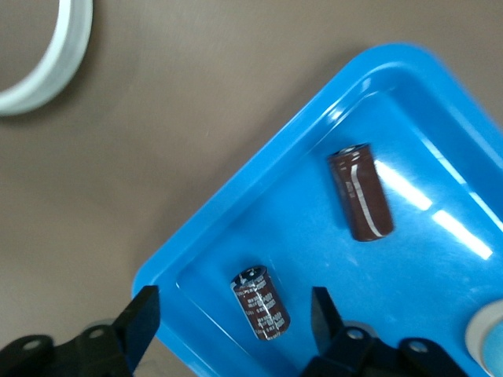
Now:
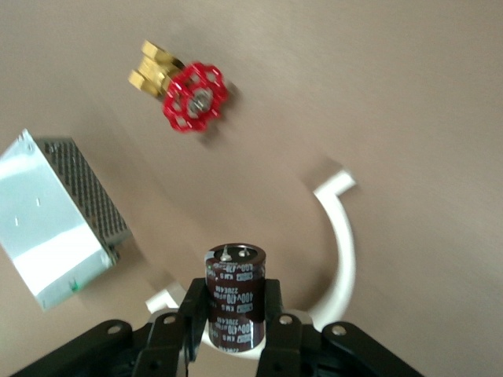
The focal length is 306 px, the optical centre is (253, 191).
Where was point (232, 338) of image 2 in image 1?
moved
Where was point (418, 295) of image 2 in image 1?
[163, 19]
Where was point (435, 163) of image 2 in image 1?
out of view
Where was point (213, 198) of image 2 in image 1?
out of view
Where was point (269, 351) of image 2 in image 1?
on the gripper
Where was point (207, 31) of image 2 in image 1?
out of view
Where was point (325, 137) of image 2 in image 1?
out of view
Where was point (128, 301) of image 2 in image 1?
out of view
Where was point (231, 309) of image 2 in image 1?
moved
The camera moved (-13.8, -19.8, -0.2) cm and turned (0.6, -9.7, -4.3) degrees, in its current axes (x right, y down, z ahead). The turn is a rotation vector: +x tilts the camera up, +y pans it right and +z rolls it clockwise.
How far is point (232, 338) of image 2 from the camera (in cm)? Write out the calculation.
In image 1: it moved, so can't triangulate
Estimated depth ≈ 14.4 cm
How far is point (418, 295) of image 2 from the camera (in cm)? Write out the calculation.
In image 1: (163, 19)
Lens distortion: small
Corrected for the turn = (163, 19) rotated by (-0.6, 9.7, 4.3) degrees = (230, 24)
Parallax in y = 24 - 295 = -271 px
Pixels from centre = 24 - 191 = -167 px
Depth = (focal length × move down - pixels from centre × move ahead) / parallax = (306 × (-19.8) - (-167) × (-0.2)) / (-271) = (-6058.8 - 33.4) / (-271) = -6092.2 / (-271) = 22.5 cm
